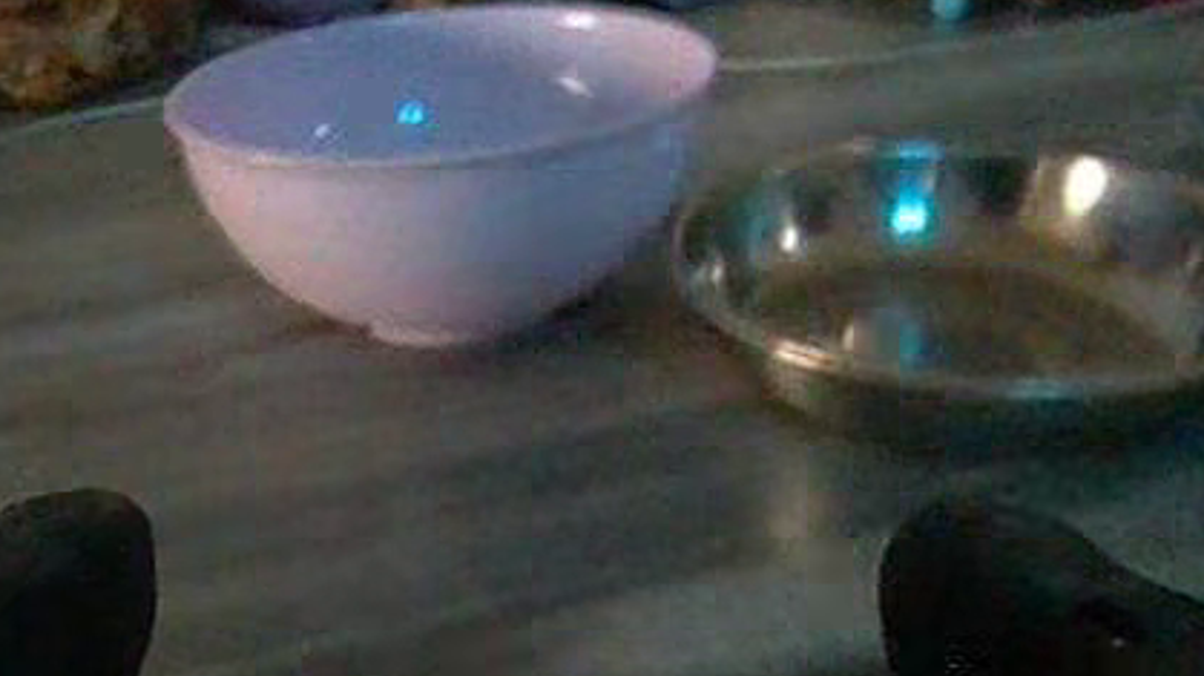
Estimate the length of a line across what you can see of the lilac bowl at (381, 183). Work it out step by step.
Actual size ≈ 11.3 cm
Edges: (202, 204), (690, 149)
Size in pixels = √((690 - 202)² + (204 - 149)²) = 491 px
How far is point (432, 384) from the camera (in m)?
0.285
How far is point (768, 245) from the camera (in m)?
0.301
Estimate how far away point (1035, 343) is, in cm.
27.1
